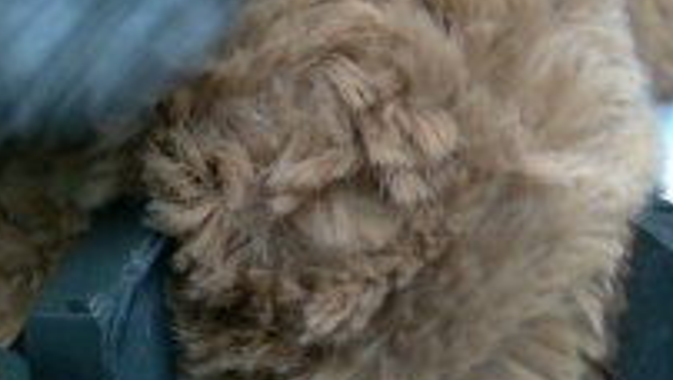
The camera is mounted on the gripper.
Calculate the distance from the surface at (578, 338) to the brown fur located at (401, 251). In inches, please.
0.9 inches.
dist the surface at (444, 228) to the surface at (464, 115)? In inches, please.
0.5 inches.
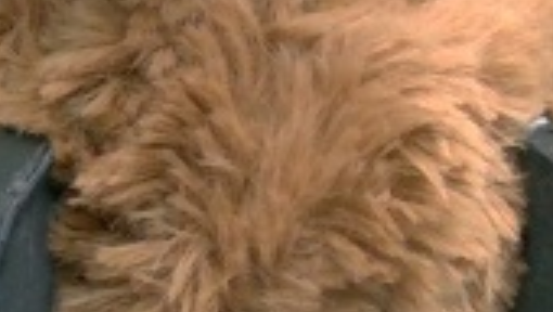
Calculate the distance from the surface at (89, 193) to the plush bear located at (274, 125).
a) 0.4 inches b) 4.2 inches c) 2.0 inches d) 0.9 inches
d
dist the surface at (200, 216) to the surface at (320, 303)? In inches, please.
0.7 inches.
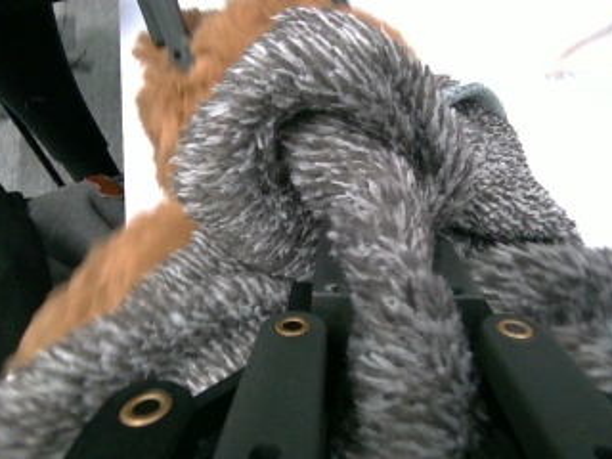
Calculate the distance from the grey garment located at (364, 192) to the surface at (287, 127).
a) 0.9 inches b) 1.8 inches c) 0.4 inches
a
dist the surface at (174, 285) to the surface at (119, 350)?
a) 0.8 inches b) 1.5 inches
a
